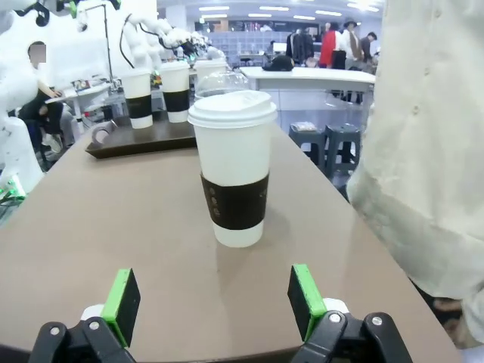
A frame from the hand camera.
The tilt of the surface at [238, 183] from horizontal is 85 deg.
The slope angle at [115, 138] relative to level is 1 deg.
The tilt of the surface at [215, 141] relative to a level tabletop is 82 deg.
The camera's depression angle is 29 deg.
